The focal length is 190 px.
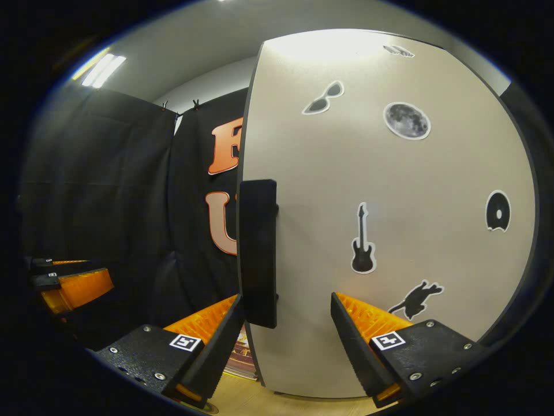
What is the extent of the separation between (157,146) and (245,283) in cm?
113.3

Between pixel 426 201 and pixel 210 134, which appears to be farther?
pixel 210 134

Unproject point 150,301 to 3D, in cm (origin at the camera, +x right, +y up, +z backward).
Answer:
(-73.8, -59.5, -74.7)

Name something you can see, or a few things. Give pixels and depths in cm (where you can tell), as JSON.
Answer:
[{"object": "pale cabinet door", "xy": [407, 242], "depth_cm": 10.6}, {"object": "black bar handle", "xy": [258, 248]}]

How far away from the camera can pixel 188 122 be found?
880 mm

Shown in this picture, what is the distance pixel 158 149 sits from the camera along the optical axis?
87.4 centimetres

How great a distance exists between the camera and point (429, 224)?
0.325ft

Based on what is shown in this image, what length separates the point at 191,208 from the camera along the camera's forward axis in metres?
0.749

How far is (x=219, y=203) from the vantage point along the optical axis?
27.50 inches

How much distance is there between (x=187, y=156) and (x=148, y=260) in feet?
2.139

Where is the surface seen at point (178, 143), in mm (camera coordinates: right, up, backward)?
(-543, 401, -855)

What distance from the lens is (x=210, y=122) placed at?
33.26 inches

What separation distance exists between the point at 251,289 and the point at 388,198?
12.6 centimetres

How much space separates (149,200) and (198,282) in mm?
538

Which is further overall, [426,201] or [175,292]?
[175,292]

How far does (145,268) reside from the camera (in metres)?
0.781

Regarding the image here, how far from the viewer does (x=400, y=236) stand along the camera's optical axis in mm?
109
